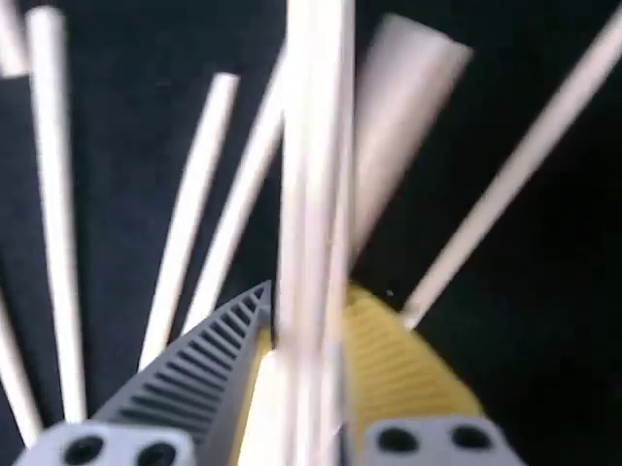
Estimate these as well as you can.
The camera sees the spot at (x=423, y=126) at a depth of 10 centimeters.
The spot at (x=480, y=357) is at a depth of 13 centimeters.
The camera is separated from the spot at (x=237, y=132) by 10 centimeters.
